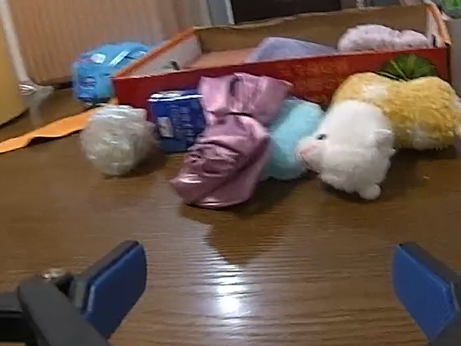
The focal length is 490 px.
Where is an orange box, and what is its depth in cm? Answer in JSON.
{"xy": [303, 70], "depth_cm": 41.8}
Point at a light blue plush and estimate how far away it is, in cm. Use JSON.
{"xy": [293, 137], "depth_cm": 36.9}
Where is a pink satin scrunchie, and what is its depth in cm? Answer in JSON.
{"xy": [228, 150], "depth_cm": 33.7}
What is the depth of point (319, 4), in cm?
503.3
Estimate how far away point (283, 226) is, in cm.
31.4
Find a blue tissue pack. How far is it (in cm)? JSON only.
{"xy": [177, 117], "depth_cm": 43.9}
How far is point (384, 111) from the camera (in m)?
0.353
